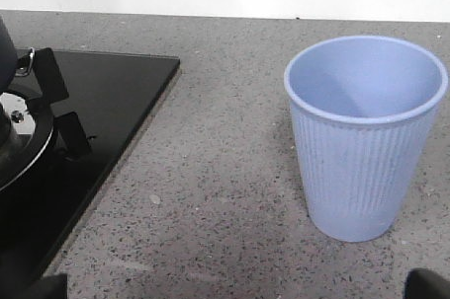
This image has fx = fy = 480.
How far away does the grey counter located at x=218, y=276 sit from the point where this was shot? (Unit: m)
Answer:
0.299 m
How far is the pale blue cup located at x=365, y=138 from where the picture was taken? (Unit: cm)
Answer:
23.1 cm
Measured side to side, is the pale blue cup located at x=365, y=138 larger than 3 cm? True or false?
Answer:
true
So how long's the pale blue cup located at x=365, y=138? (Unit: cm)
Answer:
11.9 cm
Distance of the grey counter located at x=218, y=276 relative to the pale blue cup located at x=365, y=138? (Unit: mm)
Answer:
128 mm
